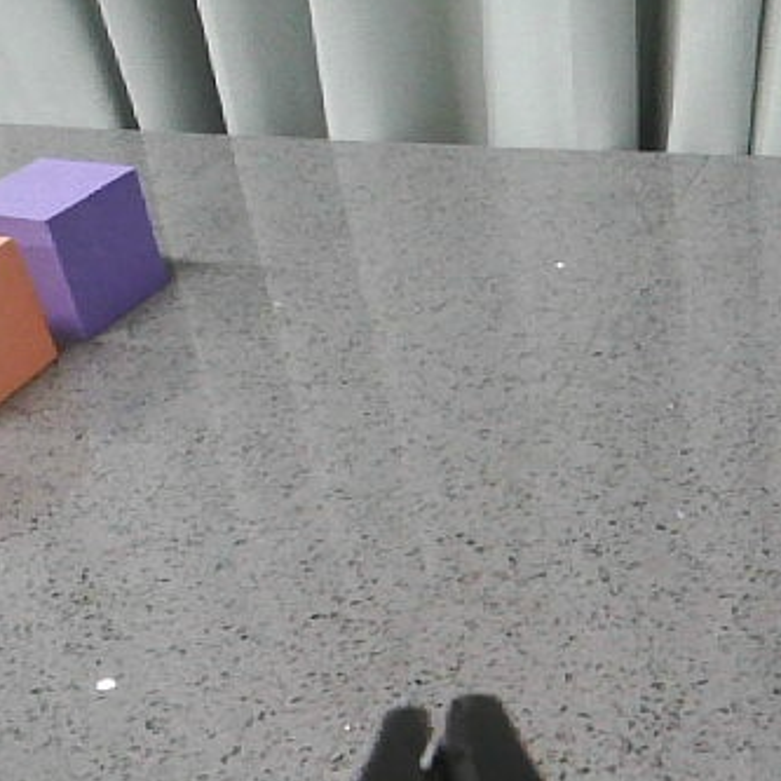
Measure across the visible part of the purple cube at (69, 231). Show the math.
Physical size ≈ 8.2 cm
Opposite edges: (22, 167), (127, 311)
Apparent size = √((127 - 22)² + (311 - 167)²) = 178 px
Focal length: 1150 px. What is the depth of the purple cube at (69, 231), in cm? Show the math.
Depth = focal length × physical size / apparent size = 1150 × 8.2 / 178 = 53.0 cm
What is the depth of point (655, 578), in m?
0.354
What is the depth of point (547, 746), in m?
0.307
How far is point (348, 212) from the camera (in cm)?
61.2
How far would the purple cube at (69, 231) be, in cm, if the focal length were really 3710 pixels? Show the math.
Depth = focal length × physical size / apparent size = 3710 × 8.2 / 178 = 170.9 cm
